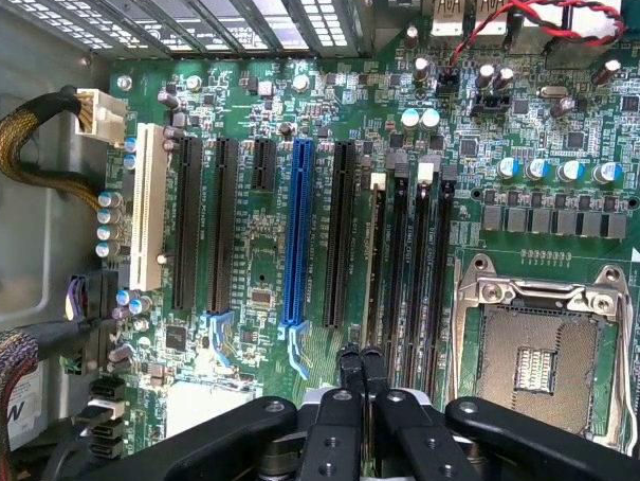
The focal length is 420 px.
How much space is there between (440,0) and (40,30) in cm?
18.4

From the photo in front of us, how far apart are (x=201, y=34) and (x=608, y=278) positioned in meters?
0.22

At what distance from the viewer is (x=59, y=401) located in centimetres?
22.8

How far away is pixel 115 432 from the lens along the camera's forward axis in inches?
9.05

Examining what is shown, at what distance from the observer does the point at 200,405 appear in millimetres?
218

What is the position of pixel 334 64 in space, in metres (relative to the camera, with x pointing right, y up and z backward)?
(0.007, 0.087, -0.206)

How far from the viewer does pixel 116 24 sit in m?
0.19

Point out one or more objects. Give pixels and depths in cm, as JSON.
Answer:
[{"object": "empty processor socket", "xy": [538, 356], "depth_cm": 18.8}]

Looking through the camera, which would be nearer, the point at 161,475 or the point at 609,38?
the point at 161,475

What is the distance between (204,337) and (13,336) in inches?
3.37

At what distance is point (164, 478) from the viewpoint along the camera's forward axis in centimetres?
7.5

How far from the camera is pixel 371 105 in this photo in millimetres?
202

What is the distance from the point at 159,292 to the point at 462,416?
0.18 meters

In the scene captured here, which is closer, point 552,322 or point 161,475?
point 161,475

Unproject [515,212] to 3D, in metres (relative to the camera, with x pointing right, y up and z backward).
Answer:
(0.087, 0.013, -0.183)

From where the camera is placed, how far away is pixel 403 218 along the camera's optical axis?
0.641 ft

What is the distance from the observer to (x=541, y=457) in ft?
0.27

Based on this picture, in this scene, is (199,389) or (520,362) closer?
(520,362)
